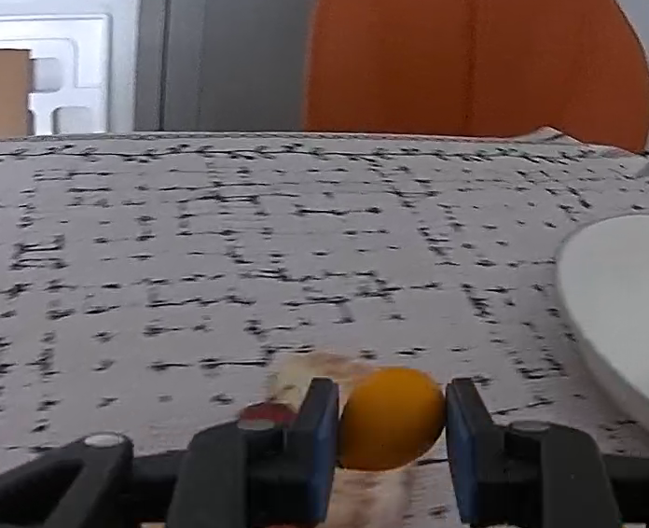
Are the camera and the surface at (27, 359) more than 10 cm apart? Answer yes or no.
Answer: Yes.
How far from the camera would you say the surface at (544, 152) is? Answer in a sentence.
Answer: The depth at the surface at (544, 152) is 53.6 cm.
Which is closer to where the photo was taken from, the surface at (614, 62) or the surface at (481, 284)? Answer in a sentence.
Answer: Comparing how far the surface at (614, 62) and the surface at (481, 284) are from the camera, the nearer is the surface at (481, 284).
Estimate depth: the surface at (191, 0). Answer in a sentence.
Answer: Looking through the camera, the surface at (191, 0) is about 155.8 cm away.
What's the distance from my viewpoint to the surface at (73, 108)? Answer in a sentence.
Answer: The distance from the camera to the surface at (73, 108) is 160.3 cm.
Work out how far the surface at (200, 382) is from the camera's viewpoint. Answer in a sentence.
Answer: The z-distance from the camera to the surface at (200, 382) is 26.8 cm.
